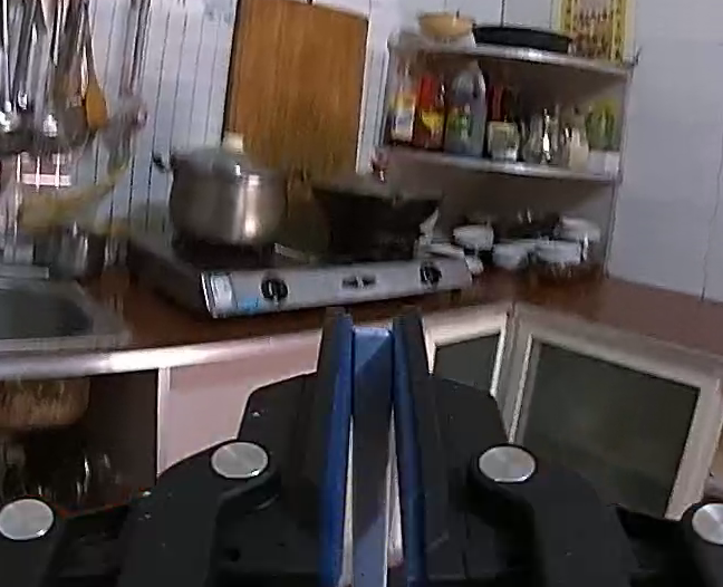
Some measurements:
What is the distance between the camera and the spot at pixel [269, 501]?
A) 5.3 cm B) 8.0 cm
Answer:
B)
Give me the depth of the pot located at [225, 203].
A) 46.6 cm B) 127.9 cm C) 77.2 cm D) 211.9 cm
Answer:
B)
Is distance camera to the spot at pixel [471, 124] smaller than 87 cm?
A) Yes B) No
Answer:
B)
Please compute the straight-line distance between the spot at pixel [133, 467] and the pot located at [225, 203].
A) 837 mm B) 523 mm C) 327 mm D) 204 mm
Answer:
B)
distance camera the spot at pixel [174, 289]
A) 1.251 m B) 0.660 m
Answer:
A)
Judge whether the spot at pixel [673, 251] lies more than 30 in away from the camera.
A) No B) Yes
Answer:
B)
